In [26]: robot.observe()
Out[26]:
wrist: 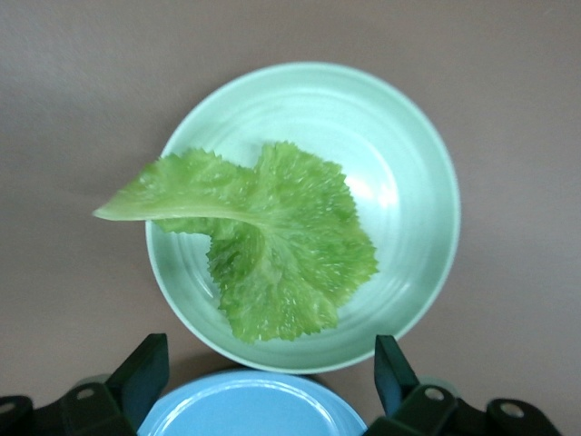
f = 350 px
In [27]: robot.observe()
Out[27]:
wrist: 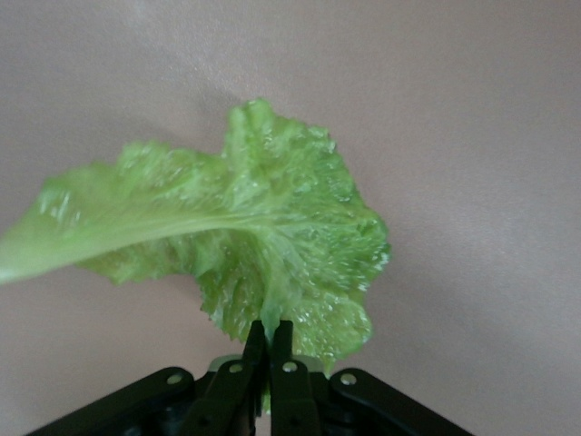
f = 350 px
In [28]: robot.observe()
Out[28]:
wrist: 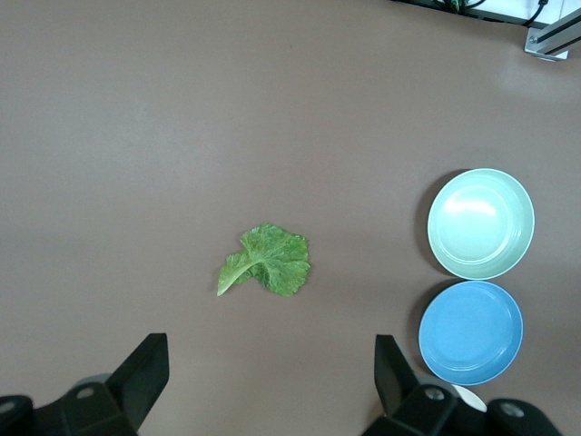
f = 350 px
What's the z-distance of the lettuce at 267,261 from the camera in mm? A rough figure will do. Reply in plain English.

I'd estimate 609 millimetres.

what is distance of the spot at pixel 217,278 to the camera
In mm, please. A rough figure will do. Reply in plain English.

About 619 millimetres from the camera.

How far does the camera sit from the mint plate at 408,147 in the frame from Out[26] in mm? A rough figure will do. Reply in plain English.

Maybe 227 millimetres.

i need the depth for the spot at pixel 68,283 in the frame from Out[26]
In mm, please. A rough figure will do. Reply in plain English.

About 237 millimetres.

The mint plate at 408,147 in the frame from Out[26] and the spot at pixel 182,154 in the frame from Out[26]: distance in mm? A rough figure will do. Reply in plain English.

Roughly 141 millimetres in a straight line.

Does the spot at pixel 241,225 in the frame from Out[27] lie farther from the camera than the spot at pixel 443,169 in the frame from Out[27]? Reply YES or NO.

NO

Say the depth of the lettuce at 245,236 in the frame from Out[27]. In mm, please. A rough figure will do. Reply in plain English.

156 millimetres, roughly.

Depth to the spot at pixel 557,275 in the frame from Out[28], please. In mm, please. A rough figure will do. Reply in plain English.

Its depth is about 667 millimetres.

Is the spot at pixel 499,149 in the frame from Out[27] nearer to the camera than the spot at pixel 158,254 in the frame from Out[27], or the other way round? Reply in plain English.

The spot at pixel 158,254 in the frame from Out[27] is nearer the lens.

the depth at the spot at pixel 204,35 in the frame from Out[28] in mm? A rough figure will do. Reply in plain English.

The depth is 578 millimetres.

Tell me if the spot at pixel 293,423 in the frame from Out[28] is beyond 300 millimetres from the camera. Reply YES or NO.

YES

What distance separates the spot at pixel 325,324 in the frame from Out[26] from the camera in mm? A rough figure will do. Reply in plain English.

240 millimetres.

